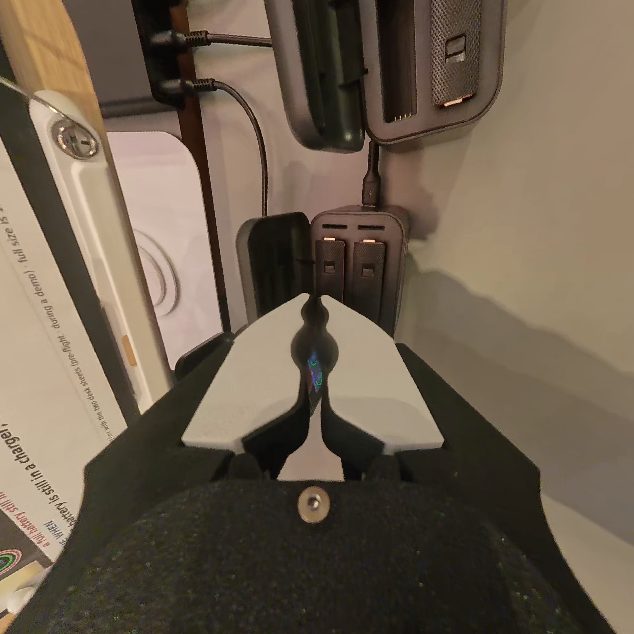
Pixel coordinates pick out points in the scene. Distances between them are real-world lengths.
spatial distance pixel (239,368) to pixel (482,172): 15.6 cm
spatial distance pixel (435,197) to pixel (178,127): 18.2 cm
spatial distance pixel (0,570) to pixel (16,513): 3.5 cm
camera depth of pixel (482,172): 14.2 cm
